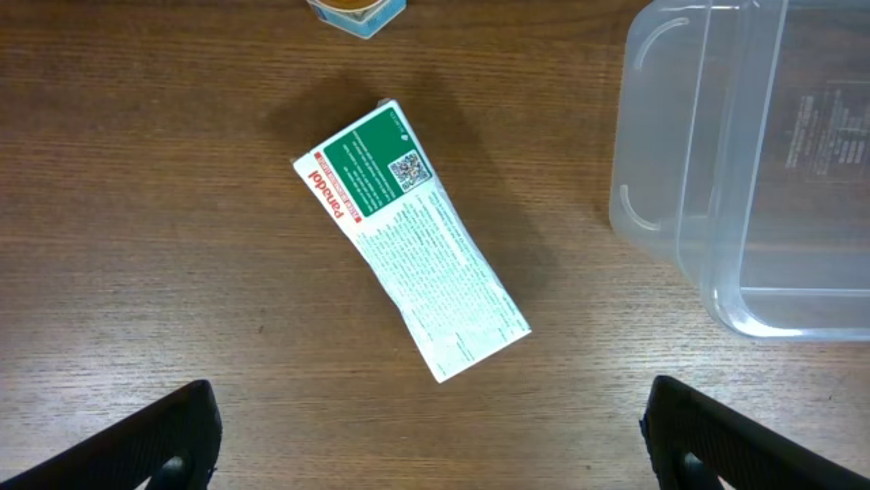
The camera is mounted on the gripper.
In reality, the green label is 1.3 inches wide.
